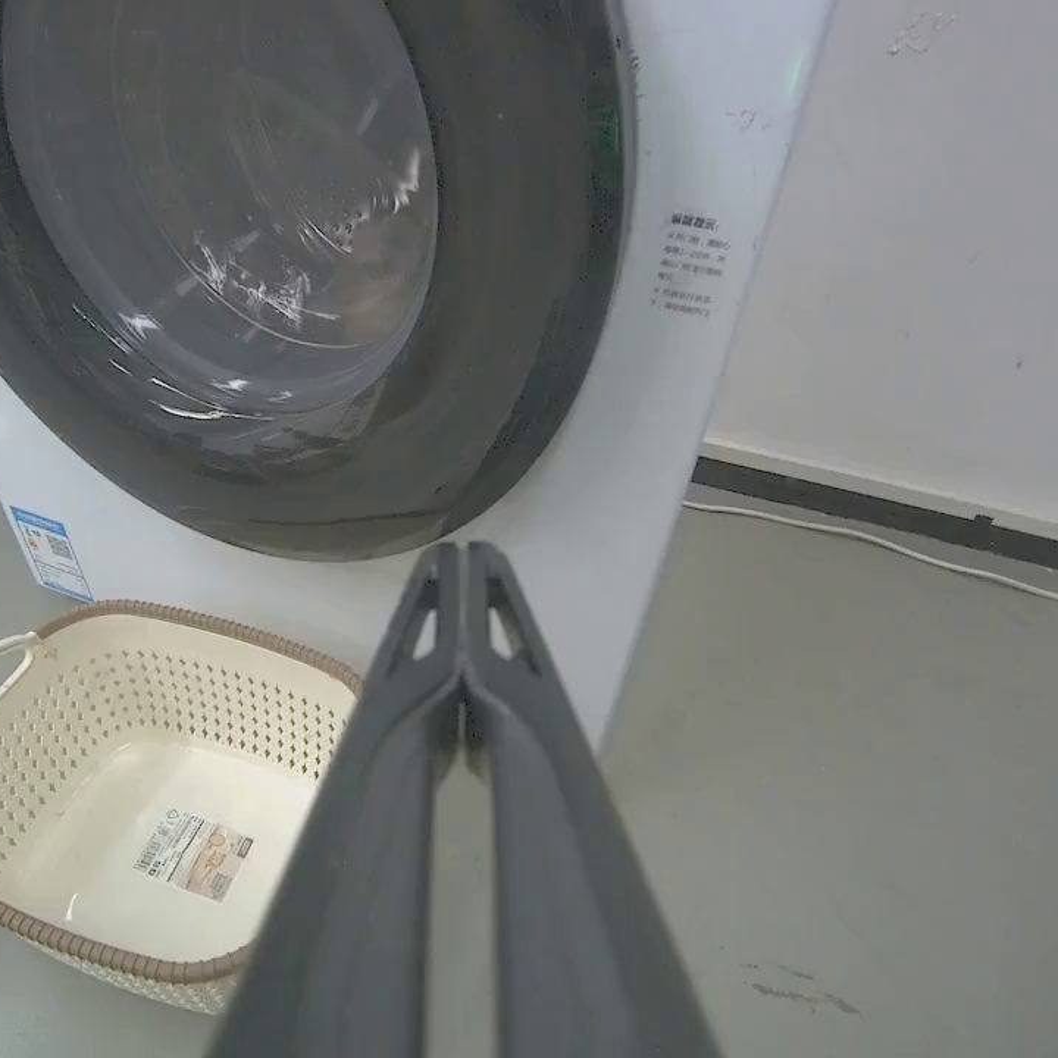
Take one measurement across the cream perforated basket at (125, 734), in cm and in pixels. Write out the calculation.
Physical size ≈ 25.7 cm
Edge pixels: (36, 945), (179, 610)
Apparent size = √((179 − 36)² + (945 − 610)²) = 364 px
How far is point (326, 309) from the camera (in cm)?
48.5
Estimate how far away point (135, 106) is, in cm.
44.7
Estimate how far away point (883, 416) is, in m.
0.877
